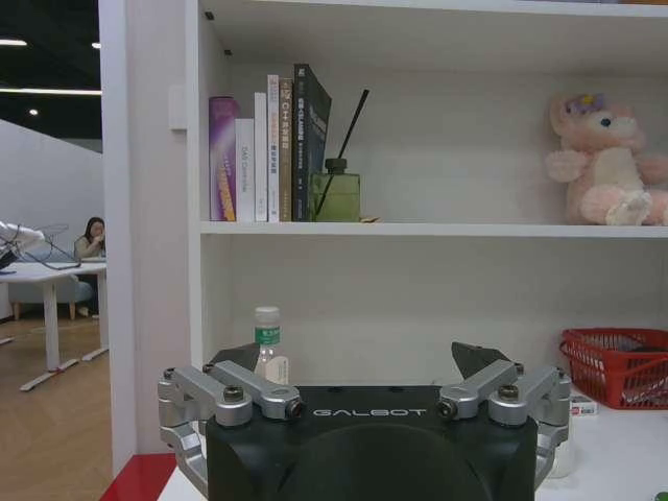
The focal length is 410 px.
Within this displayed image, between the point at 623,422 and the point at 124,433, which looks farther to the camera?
the point at 124,433

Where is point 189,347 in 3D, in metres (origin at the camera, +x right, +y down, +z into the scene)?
(-0.315, 0.198, 0.883)

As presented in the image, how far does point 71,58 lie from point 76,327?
3.713m

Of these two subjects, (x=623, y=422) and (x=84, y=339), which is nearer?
(x=623, y=422)

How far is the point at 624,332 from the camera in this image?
2.996ft

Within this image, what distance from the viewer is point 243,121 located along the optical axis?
0.671 m

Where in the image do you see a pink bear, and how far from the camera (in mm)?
(604, 163), 781 mm

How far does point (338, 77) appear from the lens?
0.849 m

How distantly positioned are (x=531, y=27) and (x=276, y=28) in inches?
16.65

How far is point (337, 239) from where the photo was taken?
0.877 m

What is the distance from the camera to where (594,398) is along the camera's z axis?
809 mm

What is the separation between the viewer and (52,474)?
1.751 metres

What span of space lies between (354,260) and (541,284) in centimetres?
42.1

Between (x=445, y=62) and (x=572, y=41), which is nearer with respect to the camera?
(x=572, y=41)

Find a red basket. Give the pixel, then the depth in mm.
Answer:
(617, 366), 748 mm

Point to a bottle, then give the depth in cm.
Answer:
(269,348), 66.5 cm

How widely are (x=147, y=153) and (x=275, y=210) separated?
0.361 meters

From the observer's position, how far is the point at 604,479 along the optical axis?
0.556m

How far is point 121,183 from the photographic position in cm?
83.9

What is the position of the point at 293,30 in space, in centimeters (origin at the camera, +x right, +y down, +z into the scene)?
(-7.1, -38.1, 69.5)
